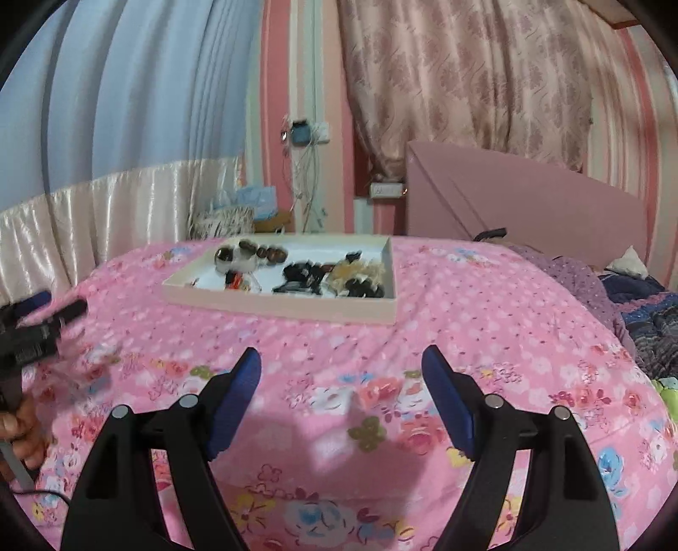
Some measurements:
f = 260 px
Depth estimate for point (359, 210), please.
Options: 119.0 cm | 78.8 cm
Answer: 119.0 cm
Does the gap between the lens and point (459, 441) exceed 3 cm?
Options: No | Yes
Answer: Yes
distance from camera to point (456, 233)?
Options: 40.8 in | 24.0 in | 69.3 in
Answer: 40.8 in
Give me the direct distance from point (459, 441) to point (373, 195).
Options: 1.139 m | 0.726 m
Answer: 1.139 m
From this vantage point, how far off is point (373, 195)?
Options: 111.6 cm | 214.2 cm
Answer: 111.6 cm
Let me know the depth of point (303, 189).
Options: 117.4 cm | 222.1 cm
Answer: 117.4 cm
